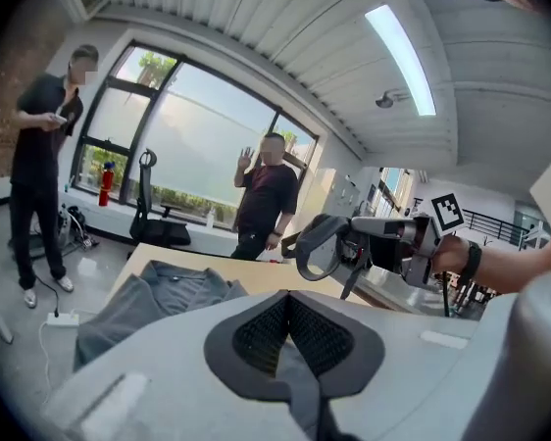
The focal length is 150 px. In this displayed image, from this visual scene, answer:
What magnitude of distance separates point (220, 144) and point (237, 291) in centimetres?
210.7

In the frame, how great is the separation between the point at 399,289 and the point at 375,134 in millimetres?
3145

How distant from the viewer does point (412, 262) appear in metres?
0.165

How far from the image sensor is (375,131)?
2.013 m

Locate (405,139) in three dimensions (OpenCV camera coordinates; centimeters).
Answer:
(215.2, -136.7, 175.9)

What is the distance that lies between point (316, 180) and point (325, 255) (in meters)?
1.291

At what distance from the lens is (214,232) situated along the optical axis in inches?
78.71

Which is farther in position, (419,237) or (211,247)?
(211,247)

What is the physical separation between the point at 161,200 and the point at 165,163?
51.0 cm

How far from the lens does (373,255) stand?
22.9cm

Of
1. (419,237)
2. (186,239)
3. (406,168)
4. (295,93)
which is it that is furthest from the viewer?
(406,168)

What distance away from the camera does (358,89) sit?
1369 millimetres

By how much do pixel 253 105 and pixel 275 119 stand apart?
0.415m

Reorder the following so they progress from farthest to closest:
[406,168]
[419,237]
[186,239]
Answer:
[406,168], [186,239], [419,237]

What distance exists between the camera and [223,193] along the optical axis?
2.166 meters

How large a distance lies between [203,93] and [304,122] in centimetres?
166.7

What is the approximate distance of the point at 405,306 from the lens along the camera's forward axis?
1702mm

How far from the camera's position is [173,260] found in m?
0.483

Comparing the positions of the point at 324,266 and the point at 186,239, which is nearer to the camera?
the point at 186,239

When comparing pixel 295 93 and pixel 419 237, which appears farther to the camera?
pixel 295 93

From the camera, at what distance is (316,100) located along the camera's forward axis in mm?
1892

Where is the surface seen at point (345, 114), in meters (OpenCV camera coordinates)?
(1.136, -1.774, 1.972)

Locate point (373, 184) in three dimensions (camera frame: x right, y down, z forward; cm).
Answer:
(260.6, -96.7, 343.2)
